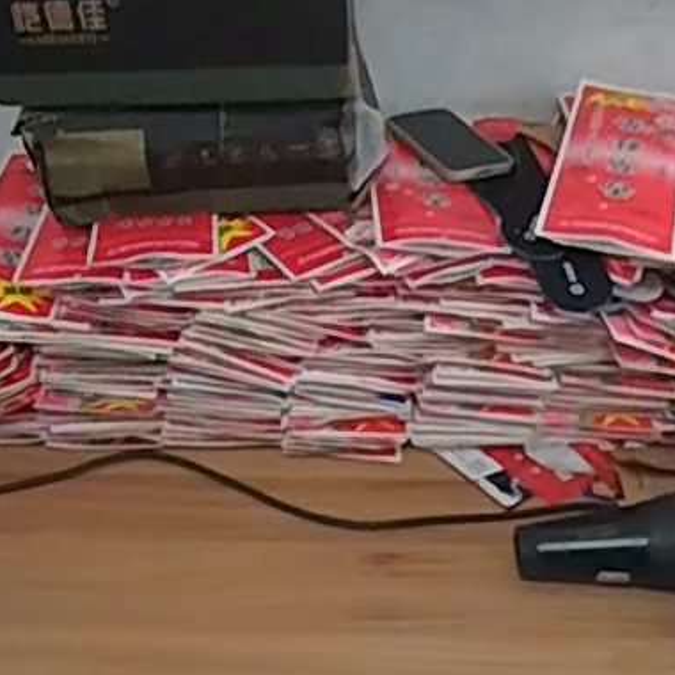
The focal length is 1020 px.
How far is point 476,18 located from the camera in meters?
1.103

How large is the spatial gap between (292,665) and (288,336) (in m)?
0.298

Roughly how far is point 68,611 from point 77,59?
0.477 metres

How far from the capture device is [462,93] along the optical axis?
1.144 m

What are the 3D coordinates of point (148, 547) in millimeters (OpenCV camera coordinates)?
(-173, 192, 927)

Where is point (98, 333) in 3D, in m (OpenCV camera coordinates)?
(-0.227, -0.004, 0.963)

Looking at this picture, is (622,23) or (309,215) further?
(622,23)

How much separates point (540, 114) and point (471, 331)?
31.7 cm

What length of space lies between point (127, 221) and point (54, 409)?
0.675 feet

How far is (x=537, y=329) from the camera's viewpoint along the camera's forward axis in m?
0.961

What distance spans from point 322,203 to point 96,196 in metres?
0.214

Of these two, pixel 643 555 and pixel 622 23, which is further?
pixel 622 23

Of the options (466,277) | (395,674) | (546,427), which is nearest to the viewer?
(395,674)

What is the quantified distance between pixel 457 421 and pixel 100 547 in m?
0.370

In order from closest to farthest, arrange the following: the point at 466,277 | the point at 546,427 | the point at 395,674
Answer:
1. the point at 395,674
2. the point at 466,277
3. the point at 546,427

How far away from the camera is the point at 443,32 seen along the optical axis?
1.108m

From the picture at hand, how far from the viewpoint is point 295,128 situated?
910 millimetres

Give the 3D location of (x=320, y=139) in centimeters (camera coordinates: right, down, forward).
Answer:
(-1.5, -17.8, 92.2)

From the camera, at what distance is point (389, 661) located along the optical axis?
0.852 m

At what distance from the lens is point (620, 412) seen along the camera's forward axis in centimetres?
103.0

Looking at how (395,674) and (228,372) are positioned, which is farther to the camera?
(228,372)

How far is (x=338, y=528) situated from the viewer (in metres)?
0.982

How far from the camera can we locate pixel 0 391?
99.4 centimetres
